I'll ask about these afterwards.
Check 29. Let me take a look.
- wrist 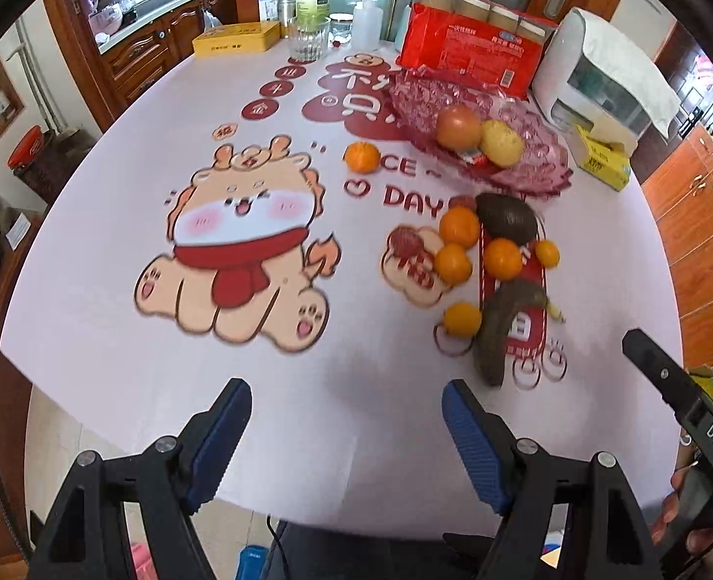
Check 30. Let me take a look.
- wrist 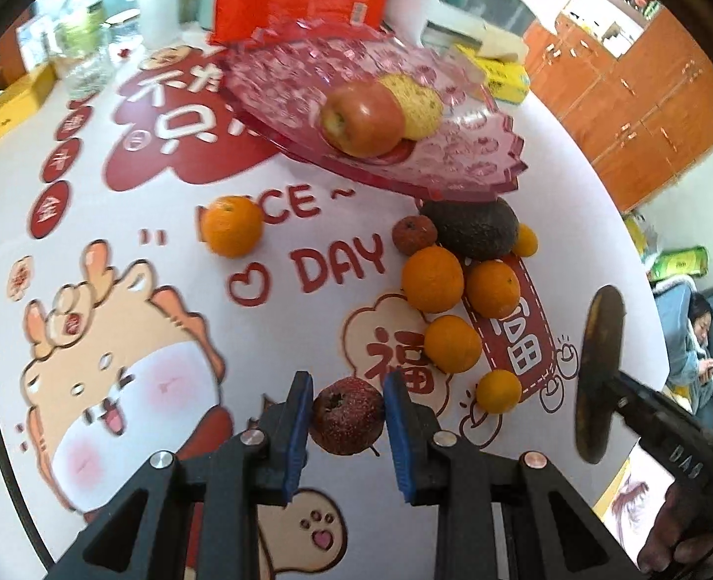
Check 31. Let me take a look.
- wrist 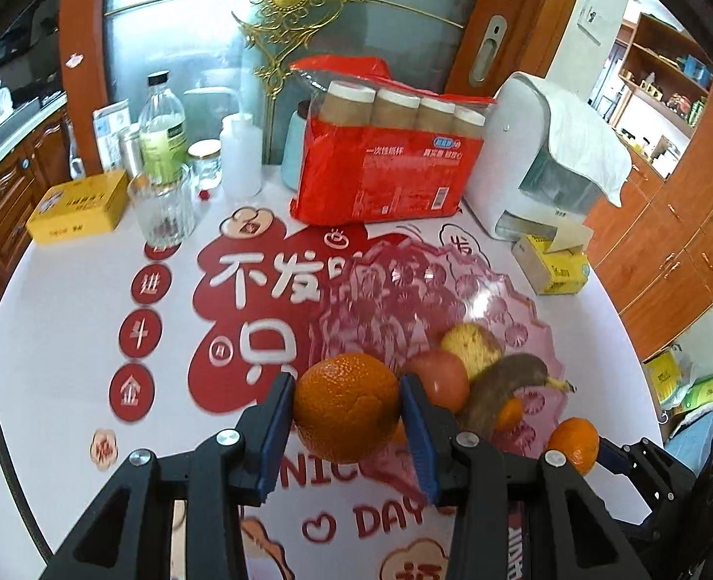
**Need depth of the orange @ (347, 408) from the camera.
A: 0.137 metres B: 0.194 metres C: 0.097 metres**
C

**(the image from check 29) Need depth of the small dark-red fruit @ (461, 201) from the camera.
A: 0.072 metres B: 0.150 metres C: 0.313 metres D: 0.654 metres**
C

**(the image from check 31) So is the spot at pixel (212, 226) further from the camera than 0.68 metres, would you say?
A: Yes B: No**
B

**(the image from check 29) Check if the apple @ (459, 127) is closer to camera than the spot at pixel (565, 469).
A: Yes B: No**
B

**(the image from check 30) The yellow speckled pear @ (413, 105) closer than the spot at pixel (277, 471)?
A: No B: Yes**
A

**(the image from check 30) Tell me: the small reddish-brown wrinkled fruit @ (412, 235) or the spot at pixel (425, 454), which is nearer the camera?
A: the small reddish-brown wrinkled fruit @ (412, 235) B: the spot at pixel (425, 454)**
B

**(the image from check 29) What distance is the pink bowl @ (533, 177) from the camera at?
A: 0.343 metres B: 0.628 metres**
A

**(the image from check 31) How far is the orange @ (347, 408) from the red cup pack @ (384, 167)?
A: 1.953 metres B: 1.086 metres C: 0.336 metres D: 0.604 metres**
C

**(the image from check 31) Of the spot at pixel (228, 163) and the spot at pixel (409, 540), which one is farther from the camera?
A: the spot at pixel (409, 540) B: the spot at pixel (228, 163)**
B

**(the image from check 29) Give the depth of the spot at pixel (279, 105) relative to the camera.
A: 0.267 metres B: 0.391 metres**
B

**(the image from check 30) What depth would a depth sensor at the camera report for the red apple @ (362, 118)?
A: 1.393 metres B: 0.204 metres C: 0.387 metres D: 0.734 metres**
B

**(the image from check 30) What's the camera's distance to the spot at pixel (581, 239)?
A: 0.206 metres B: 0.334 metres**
B

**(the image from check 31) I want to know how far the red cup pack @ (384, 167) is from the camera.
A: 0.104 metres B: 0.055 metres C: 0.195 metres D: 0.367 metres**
D

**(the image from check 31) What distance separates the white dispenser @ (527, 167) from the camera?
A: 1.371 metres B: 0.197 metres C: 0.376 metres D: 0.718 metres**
C

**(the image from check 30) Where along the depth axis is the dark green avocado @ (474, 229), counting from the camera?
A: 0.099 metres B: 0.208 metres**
B

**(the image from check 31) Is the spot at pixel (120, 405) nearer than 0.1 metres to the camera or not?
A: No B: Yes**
A

